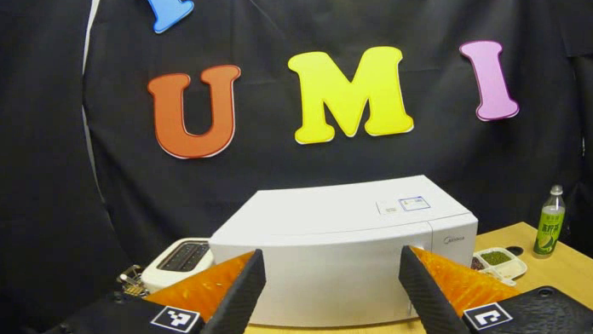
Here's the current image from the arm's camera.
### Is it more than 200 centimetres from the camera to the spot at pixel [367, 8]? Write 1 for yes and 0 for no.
0

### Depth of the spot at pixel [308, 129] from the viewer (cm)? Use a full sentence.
In this image, the depth of the spot at pixel [308, 129] is roughly 73.6 centimetres.

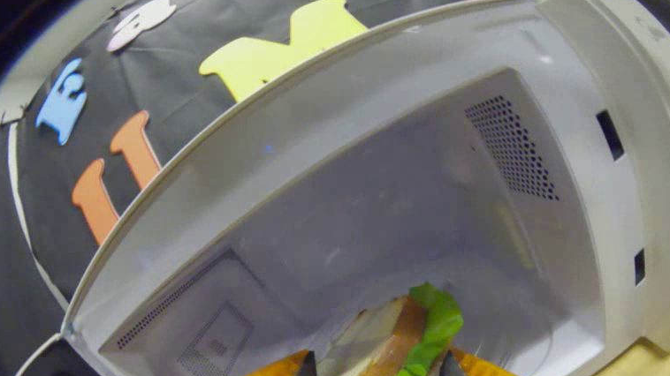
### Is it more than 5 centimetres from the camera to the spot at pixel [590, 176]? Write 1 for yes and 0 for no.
1

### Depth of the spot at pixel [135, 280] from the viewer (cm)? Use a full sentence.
In this image, the depth of the spot at pixel [135, 280] is roughly 9.8 centimetres.

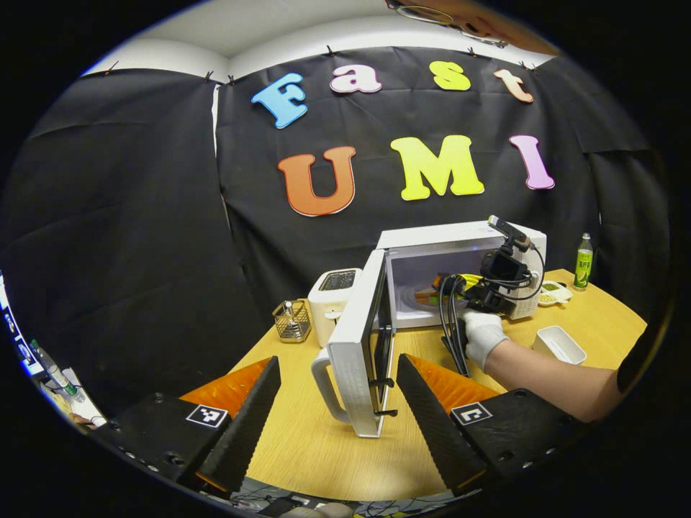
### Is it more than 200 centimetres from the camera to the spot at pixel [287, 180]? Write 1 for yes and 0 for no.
0

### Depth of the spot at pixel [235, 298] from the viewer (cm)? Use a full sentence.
In this image, the depth of the spot at pixel [235, 298] is roughly 81.9 centimetres.

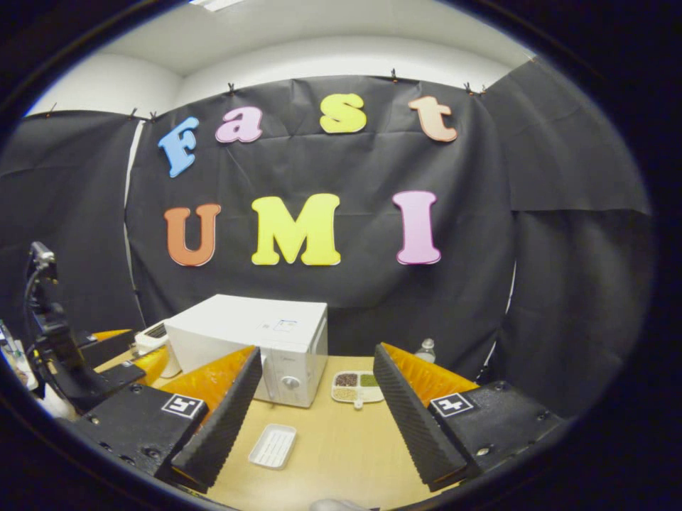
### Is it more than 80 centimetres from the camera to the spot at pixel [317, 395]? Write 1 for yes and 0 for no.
0

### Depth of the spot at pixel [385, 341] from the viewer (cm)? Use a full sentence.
In this image, the depth of the spot at pixel [385, 341] is roughly 86.5 centimetres.

